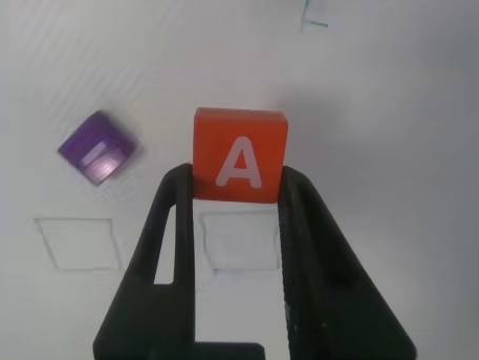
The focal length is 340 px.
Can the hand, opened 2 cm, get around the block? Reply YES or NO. NO
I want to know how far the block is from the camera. 11.4 cm
